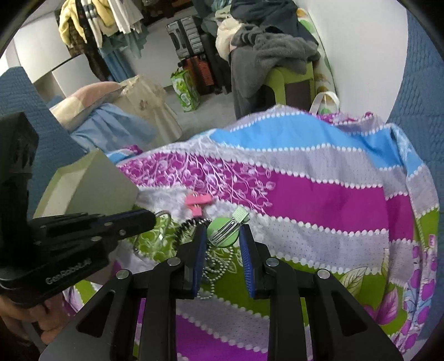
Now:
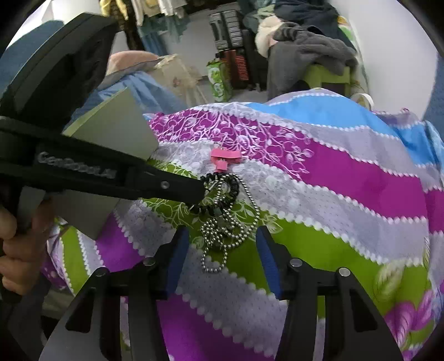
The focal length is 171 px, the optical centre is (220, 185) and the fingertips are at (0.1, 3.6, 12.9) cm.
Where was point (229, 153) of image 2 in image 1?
[201, 198]
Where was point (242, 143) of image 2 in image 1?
[211, 182]
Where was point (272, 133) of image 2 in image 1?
[236, 171]
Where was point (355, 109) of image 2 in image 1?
[316, 125]
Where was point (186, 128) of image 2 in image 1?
[160, 171]
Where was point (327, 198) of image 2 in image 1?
[288, 228]
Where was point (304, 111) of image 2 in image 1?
[266, 135]
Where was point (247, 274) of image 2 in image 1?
[231, 298]
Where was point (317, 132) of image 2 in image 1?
[278, 162]
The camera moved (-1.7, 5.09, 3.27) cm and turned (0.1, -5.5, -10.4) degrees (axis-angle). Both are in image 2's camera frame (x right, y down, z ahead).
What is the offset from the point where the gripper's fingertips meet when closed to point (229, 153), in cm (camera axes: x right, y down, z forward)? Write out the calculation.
In image 1: (201, 198)
Lens distortion: small
With the camera's turn undone = (201, 198) rotated by (-0.1, 5.5, 10.4) degrees = (215, 196)
Disparity in y = 196 - 153 = 43 px
Pixels from centre = 196 - 185 = 11 px
Depth = (focal length · move down - pixels from centre · move ahead) / disparity = (171 · 5.09 - 11 · 3.27) / 43 = (870.39 - 35.97) / 43 = 834.42 / 43 = 19.4 cm
Right of the camera = (x - centre x) · depth / focal length = (229 - 220) · 19.4 / 171 = 1.0 cm
Down from the camera = (y - centre y) · depth / focal length = (153 - 185) · 19.4 / 171 = -3.6 cm
From the fingertips = (right, down, depth) - fingertips = (1.0, -3.6, 19.4) - (0.1, 3.6, 12.9) = (0.9, -7.2, 6.5) cm
Would closing now pinch that exact spot? no
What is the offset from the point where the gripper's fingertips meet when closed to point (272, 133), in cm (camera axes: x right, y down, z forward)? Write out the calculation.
In image 1: (236, 171)
Lens distortion: small
With the camera's turn undone = (236, 171) rotated by (-0.1, 5.5, 10.4) degrees = (255, 176)
Disparity in y = 176 - 133 = 43 px
Pixels from centre = 176 - 185 = -9 px
Depth = (focal length · move down - pixels from centre · move ahead) / disparity = (171 · 5.09 - (-9) · 3.27) / 43 = (870.39 - (-29.43)) / 43 = 899.82 / 43 = 20.9 cm
Right of the camera ≈ 6.7 cm
Down from the camera ≈ -6.7 cm
From the fingertips = (right, down, depth) - fingertips = (6.7, -6.7, 20.9) - (0.1, 3.6, 12.9) = (6.6, -10.3, 8.0) cm
Would closing now pinch that exact spot? no
